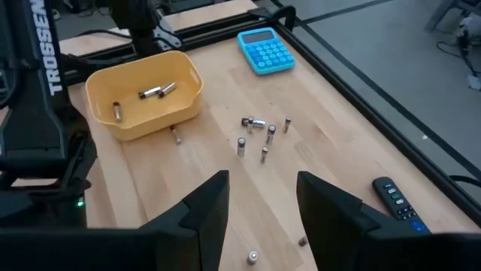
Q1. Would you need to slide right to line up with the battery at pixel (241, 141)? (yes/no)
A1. No

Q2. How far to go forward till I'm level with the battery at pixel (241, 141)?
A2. 30 cm

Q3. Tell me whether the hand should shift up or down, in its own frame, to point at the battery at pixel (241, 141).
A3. Down

